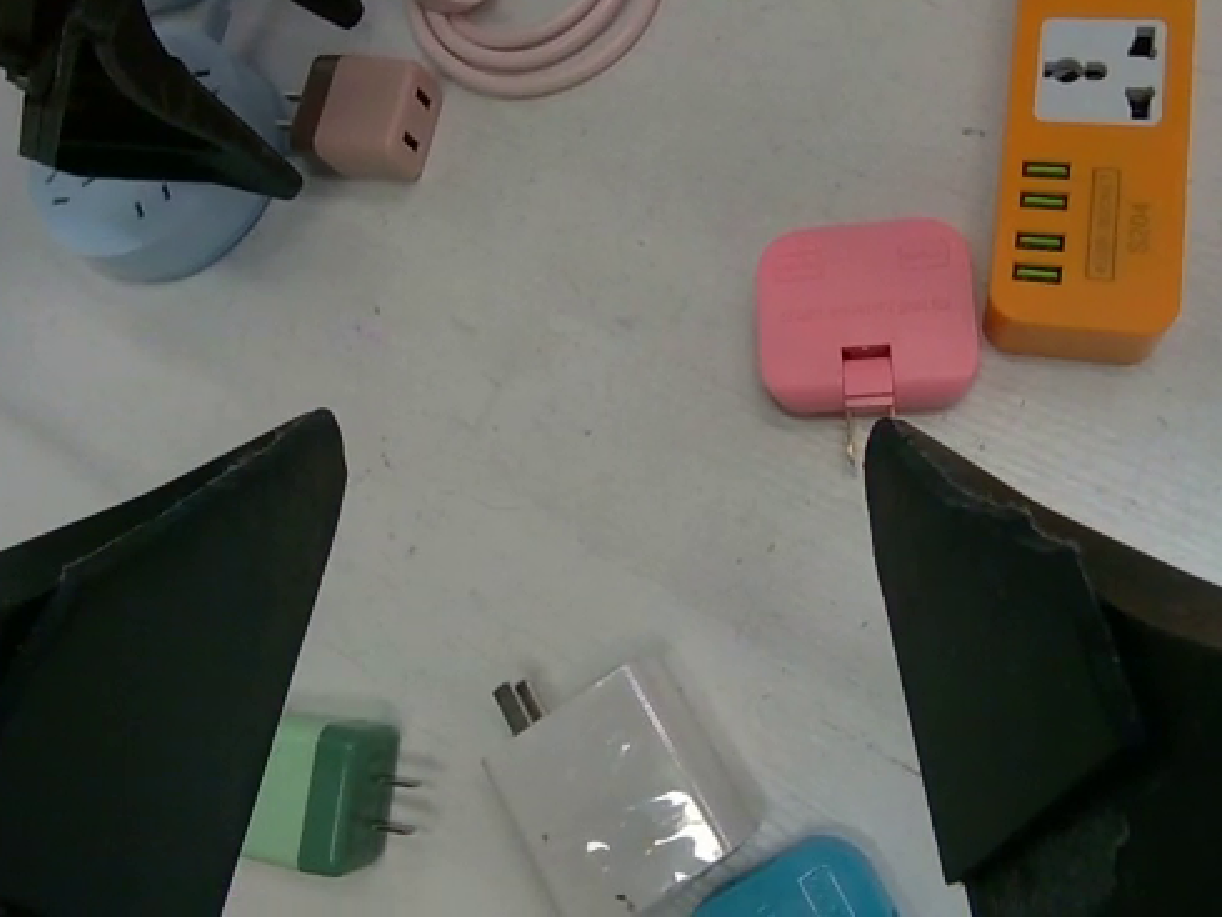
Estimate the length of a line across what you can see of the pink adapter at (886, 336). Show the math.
True size ~ 6.3 cm
Edges: (761, 348), (975, 329)
Size in the image = sqrt((975 - 761)**2 + (348 - 329)**2) = 215 px
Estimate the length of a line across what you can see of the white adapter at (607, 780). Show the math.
True size ~ 5.7 cm
Edges: (518, 826), (703, 732)
Size in the image = sqrt((703 - 518)**2 + (826 - 732)**2) = 208 px
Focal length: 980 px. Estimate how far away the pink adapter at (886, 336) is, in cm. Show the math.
Depth = focal length * true size / size in the image = 980 * 6.3 / 215 = 28.7 cm
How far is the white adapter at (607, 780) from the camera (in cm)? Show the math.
Depth = focal length * true size / size in the image = 980 * 5.7 / 208 = 26.9 cm
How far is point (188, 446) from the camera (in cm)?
36.8
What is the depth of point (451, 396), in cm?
34.3
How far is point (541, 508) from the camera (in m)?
0.323
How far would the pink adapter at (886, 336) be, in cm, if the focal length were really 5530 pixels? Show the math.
Depth = focal length * true size / size in the image = 5530 * 6.3 / 215 = 162.0 cm
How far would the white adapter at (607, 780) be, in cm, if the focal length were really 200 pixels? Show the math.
Depth = focal length * true size / size in the image = 200 * 5.7 / 208 = 5.5 cm
